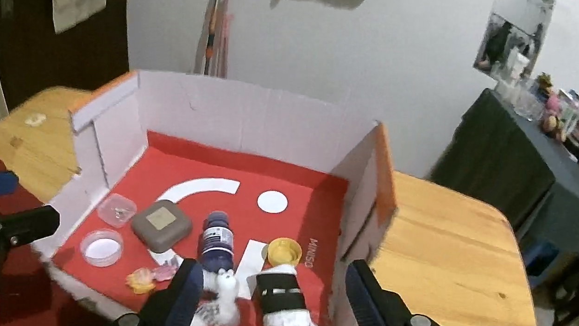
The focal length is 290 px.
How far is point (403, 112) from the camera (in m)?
1.19
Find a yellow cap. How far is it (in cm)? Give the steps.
Pixel: (284, 252)
Edges: (267, 252), (301, 251)
Size in pixels = sqrt((301 - 267)^2 + (252 - 251)^2) = 34 px
True size ≈ 3.2 cm
Depth = focal length * true size / size in pixels = 290 * 3.2 / 34 = 27.3 cm
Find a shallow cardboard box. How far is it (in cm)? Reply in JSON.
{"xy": [247, 114], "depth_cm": 31.1}
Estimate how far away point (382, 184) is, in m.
0.22
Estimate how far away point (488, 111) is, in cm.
87.9
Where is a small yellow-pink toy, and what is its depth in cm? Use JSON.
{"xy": [145, 278], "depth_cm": 20.7}
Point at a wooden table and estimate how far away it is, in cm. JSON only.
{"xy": [451, 248], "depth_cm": 31.0}
